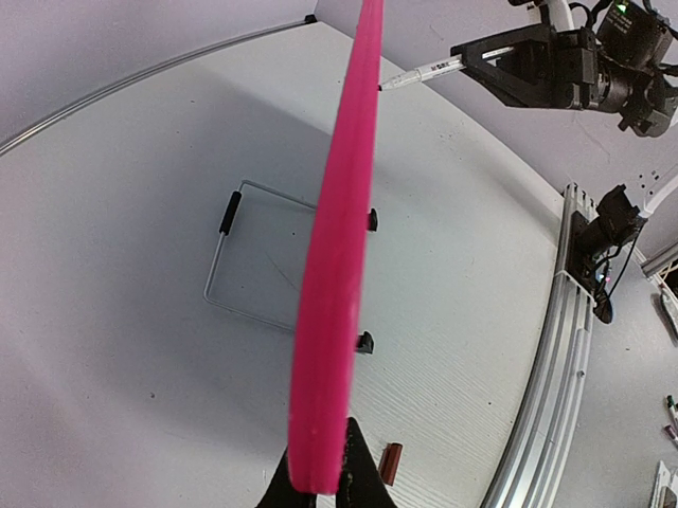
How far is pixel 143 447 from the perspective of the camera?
243 millimetres

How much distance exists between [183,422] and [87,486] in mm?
110

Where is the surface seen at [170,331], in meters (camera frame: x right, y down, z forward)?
(-0.148, 0.078, 0.305)

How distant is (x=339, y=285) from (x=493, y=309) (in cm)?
44.9

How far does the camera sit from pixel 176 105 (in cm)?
46.5

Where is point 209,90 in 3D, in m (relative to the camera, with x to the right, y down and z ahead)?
(-0.187, -0.243, 0.502)

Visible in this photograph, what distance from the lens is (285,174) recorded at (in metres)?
0.45

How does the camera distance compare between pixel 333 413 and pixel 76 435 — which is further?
pixel 76 435

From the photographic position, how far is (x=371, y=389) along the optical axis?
33.6cm

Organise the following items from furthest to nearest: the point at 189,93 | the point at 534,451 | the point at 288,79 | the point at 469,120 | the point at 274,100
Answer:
1. the point at 469,120
2. the point at 288,79
3. the point at 274,100
4. the point at 189,93
5. the point at 534,451

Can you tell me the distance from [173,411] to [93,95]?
18.06 inches

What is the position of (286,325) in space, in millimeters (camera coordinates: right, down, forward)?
(-43, 77, 347)

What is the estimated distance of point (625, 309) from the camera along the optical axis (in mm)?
554

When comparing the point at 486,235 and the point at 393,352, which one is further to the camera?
the point at 486,235

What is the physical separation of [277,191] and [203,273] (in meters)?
0.14

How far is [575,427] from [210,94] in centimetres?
71.7

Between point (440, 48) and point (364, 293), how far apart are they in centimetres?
61.3

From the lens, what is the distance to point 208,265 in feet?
1.16

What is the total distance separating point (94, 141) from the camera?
1.271 ft

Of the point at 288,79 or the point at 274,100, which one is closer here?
the point at 274,100

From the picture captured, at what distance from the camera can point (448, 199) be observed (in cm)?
53.1

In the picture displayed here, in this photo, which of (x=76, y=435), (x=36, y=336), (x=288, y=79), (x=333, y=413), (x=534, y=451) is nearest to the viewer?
(x=333, y=413)

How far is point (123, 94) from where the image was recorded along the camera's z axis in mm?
447
